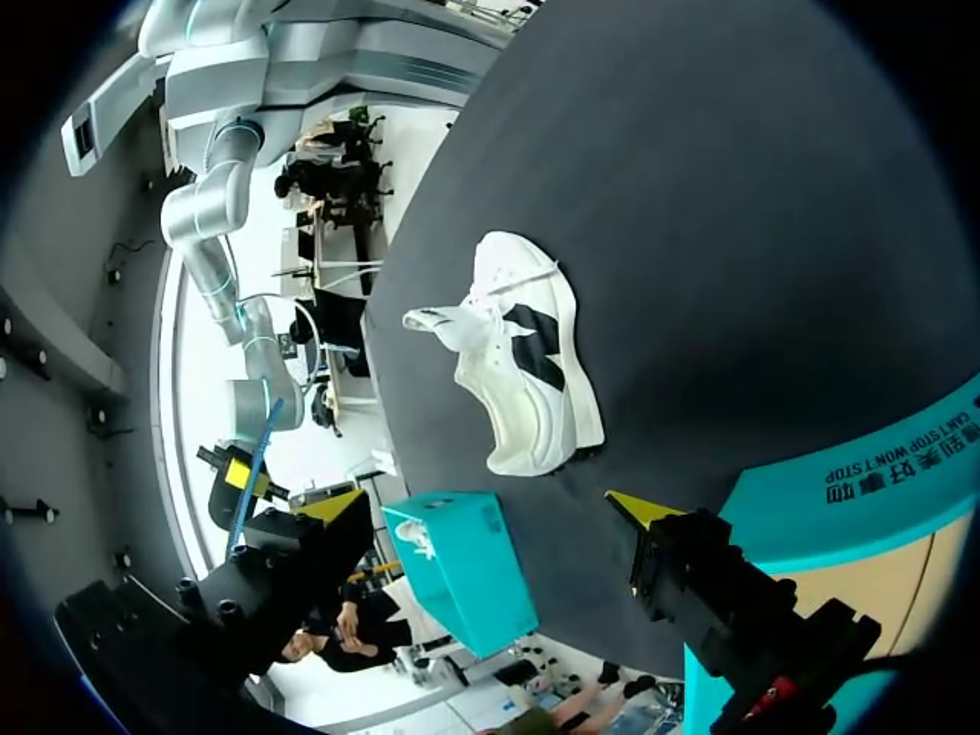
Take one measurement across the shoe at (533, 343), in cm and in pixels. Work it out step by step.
Actual size ~ 13.8 cm
Edge pixels: (462, 386), (573, 321)
Apparent size = sqrt((573 - 462)**2 + (386 - 321)**2) = 129 px
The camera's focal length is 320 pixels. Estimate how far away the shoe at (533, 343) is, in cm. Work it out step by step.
Distance from the camera = focal length * actual size / apparent size = 320 * 13.8 / 129 = 34.2 cm
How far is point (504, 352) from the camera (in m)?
0.31
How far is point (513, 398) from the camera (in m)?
0.32
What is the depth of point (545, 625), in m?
0.47
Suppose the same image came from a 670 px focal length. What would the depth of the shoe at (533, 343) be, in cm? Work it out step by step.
Distance from the camera = focal length * actual size / apparent size = 670 * 13.8 / 129 = 71.7 cm
